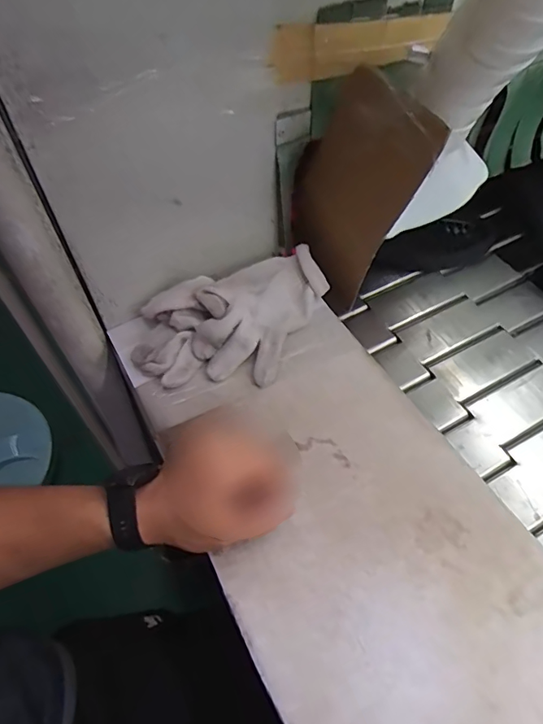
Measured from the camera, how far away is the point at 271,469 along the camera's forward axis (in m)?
0.415

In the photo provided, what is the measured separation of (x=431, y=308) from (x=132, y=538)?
46.8 cm

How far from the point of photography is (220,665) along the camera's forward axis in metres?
0.485

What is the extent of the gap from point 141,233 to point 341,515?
0.346 metres

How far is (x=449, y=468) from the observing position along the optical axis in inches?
17.96

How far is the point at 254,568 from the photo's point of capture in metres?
0.409

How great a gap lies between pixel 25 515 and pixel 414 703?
0.339 meters

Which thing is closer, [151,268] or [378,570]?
[378,570]

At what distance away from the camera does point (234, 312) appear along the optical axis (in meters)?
0.519

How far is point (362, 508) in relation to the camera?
1.418 ft

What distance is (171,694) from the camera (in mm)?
475

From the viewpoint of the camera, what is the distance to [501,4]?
0.338 metres

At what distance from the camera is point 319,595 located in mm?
396

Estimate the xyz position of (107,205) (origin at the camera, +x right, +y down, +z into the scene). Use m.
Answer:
(-0.159, -0.152, 0.459)

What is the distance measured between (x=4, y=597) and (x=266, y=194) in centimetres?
84.0

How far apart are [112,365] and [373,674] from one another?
41.5cm

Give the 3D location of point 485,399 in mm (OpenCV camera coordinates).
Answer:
(251, 44, 560)

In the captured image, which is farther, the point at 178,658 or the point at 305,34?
the point at 178,658

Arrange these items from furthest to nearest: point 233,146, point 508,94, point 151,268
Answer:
point 508,94 → point 151,268 → point 233,146

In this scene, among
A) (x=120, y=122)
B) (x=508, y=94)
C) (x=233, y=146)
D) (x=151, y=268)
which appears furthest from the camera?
(x=508, y=94)

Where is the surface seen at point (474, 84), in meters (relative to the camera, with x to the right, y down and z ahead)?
(0.173, -0.236, 0.404)

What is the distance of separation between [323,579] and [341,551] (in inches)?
1.07

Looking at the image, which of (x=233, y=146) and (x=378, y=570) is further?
(x=233, y=146)
